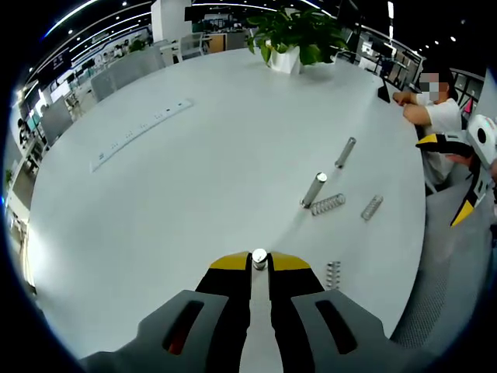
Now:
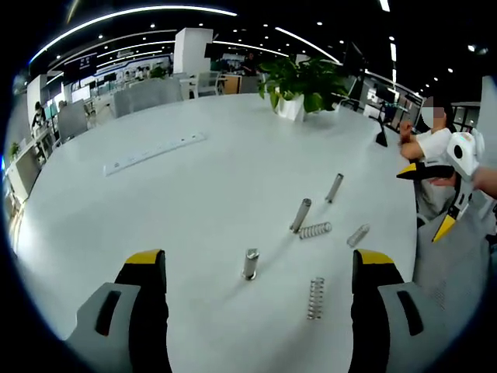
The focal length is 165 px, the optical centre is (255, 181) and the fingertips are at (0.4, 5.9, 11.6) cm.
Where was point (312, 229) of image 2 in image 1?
[325, 203]
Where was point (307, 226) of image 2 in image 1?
[319, 200]
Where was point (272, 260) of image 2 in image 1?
[286, 241]
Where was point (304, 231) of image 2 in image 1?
[317, 206]
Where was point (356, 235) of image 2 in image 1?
[370, 207]
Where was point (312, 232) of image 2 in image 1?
[325, 206]
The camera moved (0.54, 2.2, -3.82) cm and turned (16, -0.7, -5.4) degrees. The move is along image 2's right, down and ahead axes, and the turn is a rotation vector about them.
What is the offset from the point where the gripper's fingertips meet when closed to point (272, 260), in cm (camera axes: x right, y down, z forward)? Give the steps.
In image 1: (286, 241)
Lens distortion: small
With the camera's turn undone = (286, 241) rotated by (-16, 0.7, 5.4) degrees = (284, 304)
Parallax in y = 304 − 260 = 44 px
Pixels from centre = 304 − 181 = 123 px
Depth = (focal length × move down − pixels from centre × move ahead) ÷ parallax = (165 × 2.2 − 123 × (-3.82)) ÷ 44 = (363 − (-469.86)) ÷ 44 = 832.86 ÷ 44 = 18.9 cm
Right of the camera ≈ 2.2 cm
Down from the camera ≈ 9.9 cm
From the fingertips = (right, down, depth) − fingertips = (2.2, 9.9, 18.9) − (0.4, 5.9, 11.6) = (1.8, 4.0, 7.3) cm
Would the fingertips close on that exact spot? no
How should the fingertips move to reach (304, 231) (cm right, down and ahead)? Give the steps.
In image 1: (317, 206)
Lens distortion: small
With the camera's turn undone = (317, 206) rotated by (-16, 0.7, 5.4) degrees = (320, 263)
Parallax in y = 263 − 231 = 32 px
Pixels from centre = 263 − 181 = 82 px
Depth = (focal length × move down − pixels from centre × move ahead) ÷ parallax = (165 × 2.2 − 82 × (-3.82)) ÷ 32 = (363 − (-313.24)) ÷ 32 = 676.24 ÷ 32 = 21.1 cm
Right of the camera ≈ 6.8 cm
Down from the camera ≈ 6.8 cm
From the fingertips = (right, down, depth) − fingertips = (6.8, 6.8, 21.1) − (0.4, 5.9, 11.6) = (6.4, 0.9, 9.5) cm
Would the fingertips close on that exact spot? no
